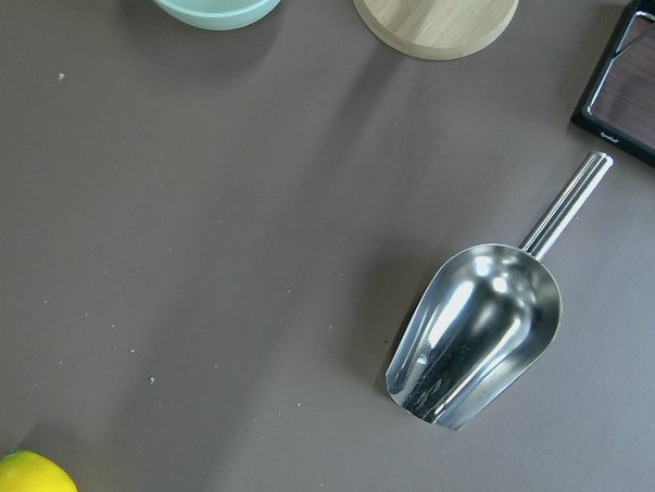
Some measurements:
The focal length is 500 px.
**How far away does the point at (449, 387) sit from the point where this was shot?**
about 38.0 centimetres

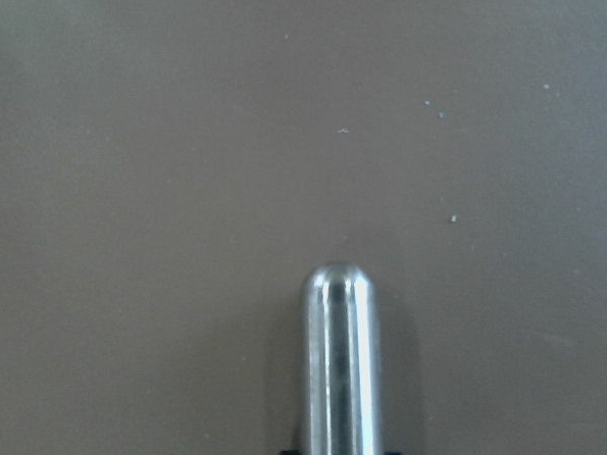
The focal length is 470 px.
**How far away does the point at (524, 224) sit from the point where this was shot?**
about 18.0 centimetres

